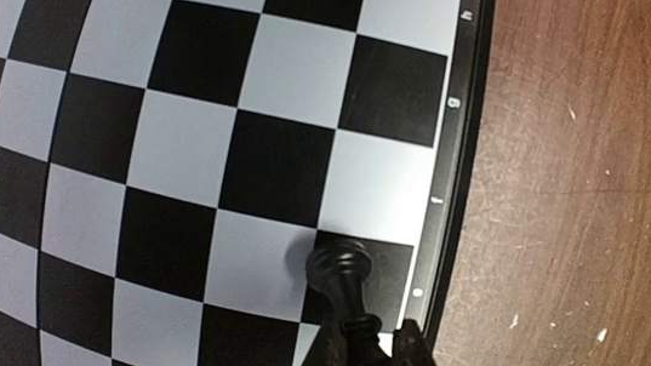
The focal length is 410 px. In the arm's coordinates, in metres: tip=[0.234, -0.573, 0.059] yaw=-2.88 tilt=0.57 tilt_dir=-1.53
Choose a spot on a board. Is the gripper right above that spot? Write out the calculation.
Board: pixel (221, 84)
Where the gripper would land: (369, 338)
Offset right in the image: about -0.043 m
Offset up in the image: about 0.070 m
Image right, in the arm's axes = (cos(yaw), sin(yaw)) = (cos(-2.88), sin(-2.88)) = (-0.966, -0.259)
Image up, in the arm's axes = (-sin(yaw), cos(yaw)) = (0.259, -0.966)
Move = offset right * image right + offset up * image up = -0.043 * (-0.966, -0.259) + 0.070 * (0.259, -0.966) = (0.060, -0.056) m
Target = tip + move = (0.234, -0.573) + (0.060, -0.056) = (0.294, -0.629) m
Length of the move = sqrt(0.060^2 + (-0.056)^2) = 0.082 m
Lined up (within 0.02 m)? 0.082 >= 0.02, so no
